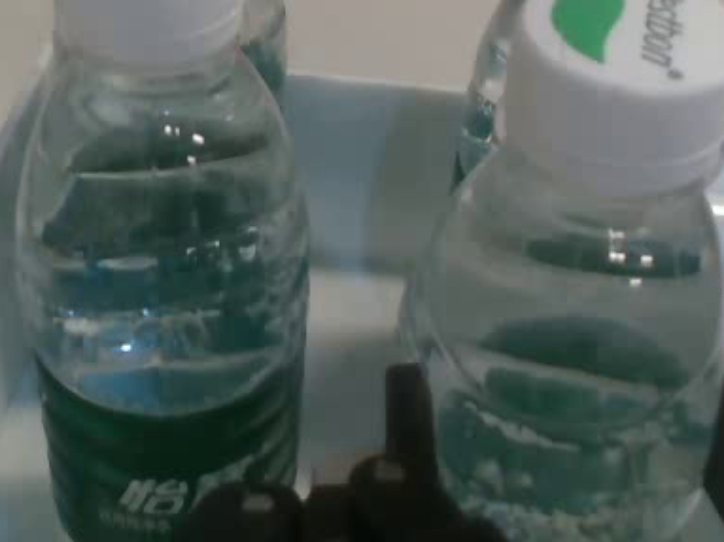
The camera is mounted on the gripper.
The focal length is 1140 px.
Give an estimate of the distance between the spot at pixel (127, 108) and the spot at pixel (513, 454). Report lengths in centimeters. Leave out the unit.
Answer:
8.7
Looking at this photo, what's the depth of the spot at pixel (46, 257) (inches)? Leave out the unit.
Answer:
8.4
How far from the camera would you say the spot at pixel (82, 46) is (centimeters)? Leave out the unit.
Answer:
18.9
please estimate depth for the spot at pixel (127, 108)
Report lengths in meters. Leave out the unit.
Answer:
0.197
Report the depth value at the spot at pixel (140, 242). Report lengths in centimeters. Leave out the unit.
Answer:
20.8
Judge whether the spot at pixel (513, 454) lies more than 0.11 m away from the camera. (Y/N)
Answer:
Y
